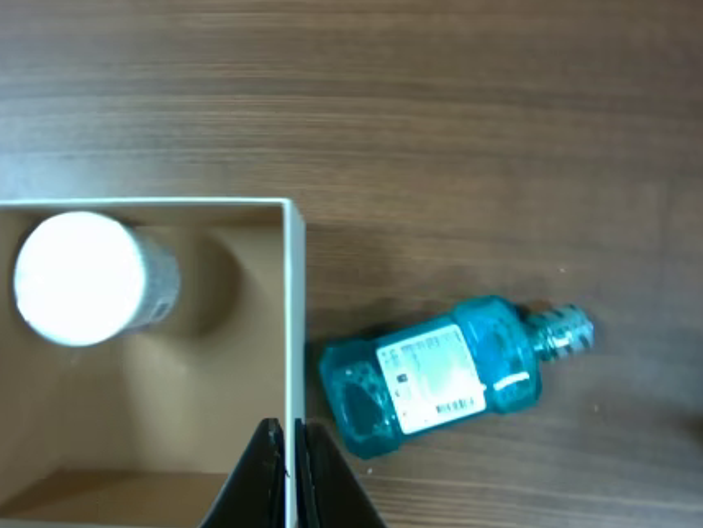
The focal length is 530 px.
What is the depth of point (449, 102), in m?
0.391
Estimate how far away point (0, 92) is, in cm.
42.2
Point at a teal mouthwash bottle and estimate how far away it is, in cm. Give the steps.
Pixel: (446, 371)
Endpoints: (331, 406), (593, 325)
Size in the image = sqrt((593 - 331)^2 + (406 - 325)^2) = 274 px
Actual size ≈ 17.6 cm
Depth = focal length * actual size / size in the image = 530 * 17.6 / 274 = 34.0 cm
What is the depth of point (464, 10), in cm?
39.5
